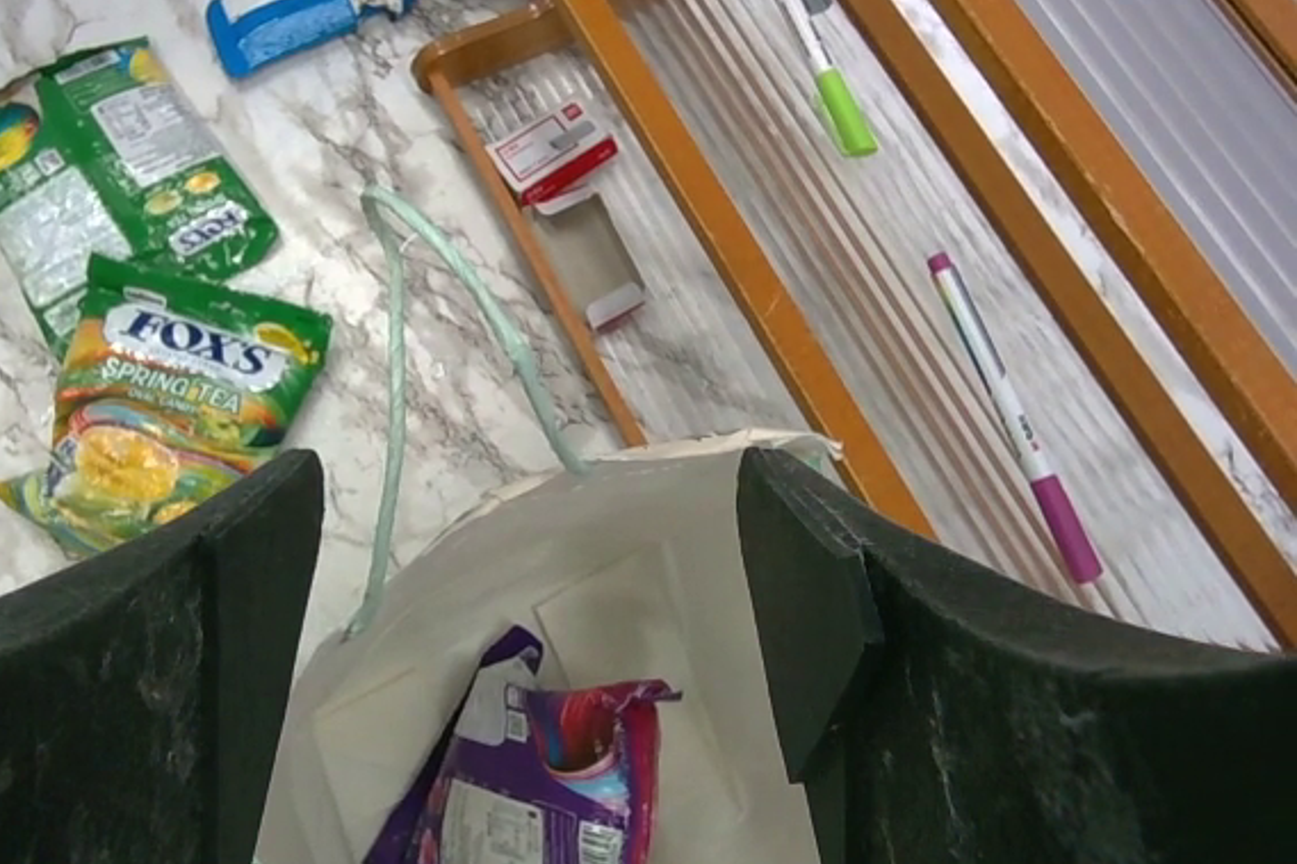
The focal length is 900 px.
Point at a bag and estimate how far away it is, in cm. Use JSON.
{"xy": [616, 557], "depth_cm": 47.5}
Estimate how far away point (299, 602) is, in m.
0.134
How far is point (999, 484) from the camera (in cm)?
36.3
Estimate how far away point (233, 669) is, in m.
0.106
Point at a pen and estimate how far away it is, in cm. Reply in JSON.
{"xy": [1081, 566], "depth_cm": 34.3}
